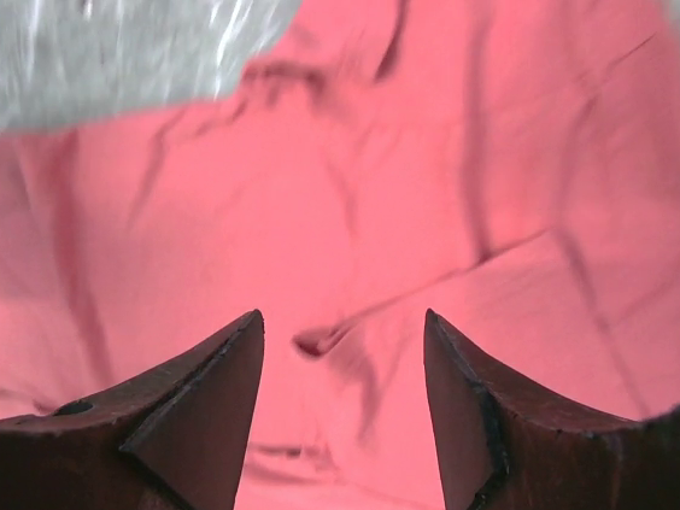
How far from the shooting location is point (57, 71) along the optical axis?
333 millimetres

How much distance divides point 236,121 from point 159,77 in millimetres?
62

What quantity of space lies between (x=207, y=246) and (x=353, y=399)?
138mm

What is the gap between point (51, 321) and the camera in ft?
1.275

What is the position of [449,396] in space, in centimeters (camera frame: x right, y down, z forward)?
(2.4, 3.1, 10.1)

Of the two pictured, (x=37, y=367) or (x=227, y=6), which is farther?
(x=37, y=367)

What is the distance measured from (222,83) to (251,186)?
0.063 meters

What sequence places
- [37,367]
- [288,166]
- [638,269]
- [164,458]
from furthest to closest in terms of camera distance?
[37,367]
[288,166]
[638,269]
[164,458]

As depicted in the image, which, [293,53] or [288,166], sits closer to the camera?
[293,53]

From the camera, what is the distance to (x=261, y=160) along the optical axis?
0.290m

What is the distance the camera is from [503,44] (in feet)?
0.751

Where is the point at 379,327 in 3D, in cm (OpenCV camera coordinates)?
(2.4, 4.3, 28.3)

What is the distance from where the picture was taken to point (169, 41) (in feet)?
0.973

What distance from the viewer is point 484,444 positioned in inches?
2.84

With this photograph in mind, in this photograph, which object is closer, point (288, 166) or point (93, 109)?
point (288, 166)

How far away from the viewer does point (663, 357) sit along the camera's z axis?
22.8cm

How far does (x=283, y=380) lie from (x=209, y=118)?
17.5 cm

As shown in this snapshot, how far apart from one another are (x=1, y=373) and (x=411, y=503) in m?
0.375

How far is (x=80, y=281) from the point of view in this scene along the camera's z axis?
366mm

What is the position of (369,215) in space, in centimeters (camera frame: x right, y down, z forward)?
(1.7, -2.3, 27.2)

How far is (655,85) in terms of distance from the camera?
0.687 feet

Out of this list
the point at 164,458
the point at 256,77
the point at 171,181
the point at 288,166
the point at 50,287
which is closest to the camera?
the point at 164,458

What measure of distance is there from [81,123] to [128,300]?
12.9 cm
